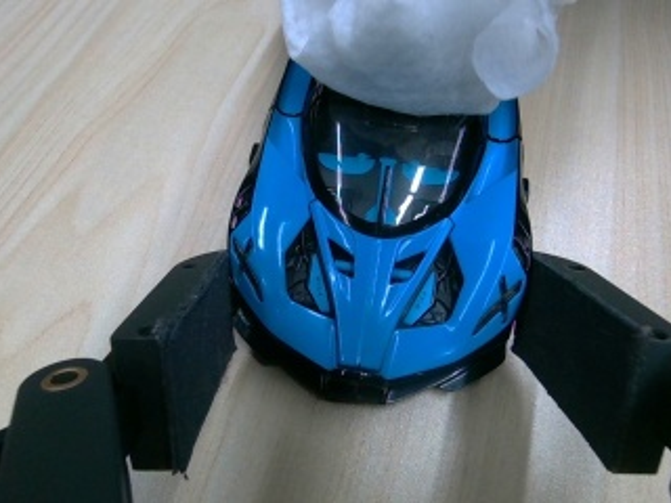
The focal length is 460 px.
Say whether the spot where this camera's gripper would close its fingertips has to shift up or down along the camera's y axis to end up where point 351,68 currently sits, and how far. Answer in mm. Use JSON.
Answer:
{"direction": "up", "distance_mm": 43}

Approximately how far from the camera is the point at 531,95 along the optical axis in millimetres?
149

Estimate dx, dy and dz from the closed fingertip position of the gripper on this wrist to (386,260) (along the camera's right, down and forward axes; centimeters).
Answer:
(0.0, -0.5, -2.6)

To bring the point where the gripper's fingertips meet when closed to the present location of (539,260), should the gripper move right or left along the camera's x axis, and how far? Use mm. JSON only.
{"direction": "right", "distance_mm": 27}

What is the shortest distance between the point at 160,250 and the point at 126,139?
1.69 inches

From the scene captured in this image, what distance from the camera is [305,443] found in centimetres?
10.2

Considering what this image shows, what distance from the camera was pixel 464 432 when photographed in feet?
0.337

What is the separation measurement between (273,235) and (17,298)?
3.10 inches

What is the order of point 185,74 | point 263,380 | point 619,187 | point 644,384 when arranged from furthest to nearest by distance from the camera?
point 185,74 → point 619,187 → point 263,380 → point 644,384

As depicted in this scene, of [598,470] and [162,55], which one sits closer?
[598,470]

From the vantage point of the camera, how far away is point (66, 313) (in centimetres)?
11.6

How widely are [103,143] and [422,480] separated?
132 millimetres

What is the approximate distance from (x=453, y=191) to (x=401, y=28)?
3.3cm

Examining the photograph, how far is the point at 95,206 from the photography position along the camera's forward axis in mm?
131

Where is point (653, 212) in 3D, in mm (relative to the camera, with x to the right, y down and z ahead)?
(90, -11, 128)

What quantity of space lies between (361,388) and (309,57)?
0.224ft

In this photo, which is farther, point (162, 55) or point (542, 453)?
point (162, 55)

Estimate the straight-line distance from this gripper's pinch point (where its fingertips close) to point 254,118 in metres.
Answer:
0.069

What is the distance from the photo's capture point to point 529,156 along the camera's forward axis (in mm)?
138

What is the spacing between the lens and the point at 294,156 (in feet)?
0.316

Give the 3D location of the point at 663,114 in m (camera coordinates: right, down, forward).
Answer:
(0.105, -0.044, 0.145)

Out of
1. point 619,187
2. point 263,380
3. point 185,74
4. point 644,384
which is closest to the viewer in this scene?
point 644,384

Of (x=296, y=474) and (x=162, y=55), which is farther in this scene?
(x=162, y=55)

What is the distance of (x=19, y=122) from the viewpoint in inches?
5.73

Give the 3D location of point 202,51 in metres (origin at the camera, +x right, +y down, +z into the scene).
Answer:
(-0.047, -0.071, 0.160)

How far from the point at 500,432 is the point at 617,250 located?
0.061 m

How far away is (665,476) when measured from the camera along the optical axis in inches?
3.49
